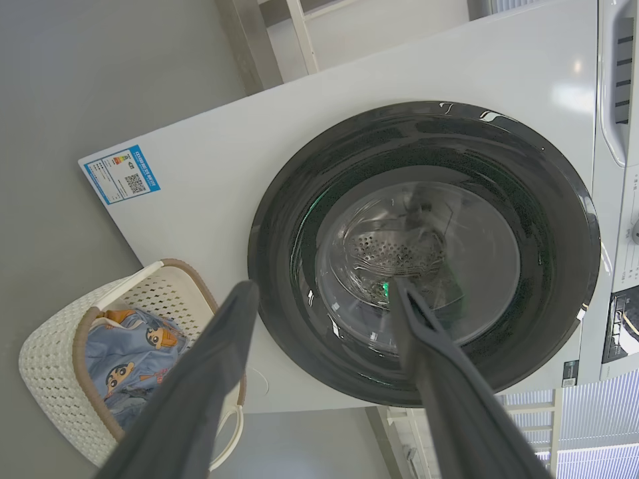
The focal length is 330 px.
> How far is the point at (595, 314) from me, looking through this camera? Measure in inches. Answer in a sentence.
The camera is separated from the point at (595, 314) by 17.9 in.
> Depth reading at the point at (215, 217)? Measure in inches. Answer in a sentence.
The range from the camera to the point at (215, 217) is 18.8 in.
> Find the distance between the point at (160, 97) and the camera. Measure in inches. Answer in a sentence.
The point at (160, 97) lies at roughly 27.9 in from the camera.
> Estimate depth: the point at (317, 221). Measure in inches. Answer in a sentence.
From the lens, the point at (317, 221) is about 17.4 in away.
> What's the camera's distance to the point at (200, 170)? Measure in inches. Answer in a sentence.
In this image, the depth of the point at (200, 170) is roughly 17.5 in.
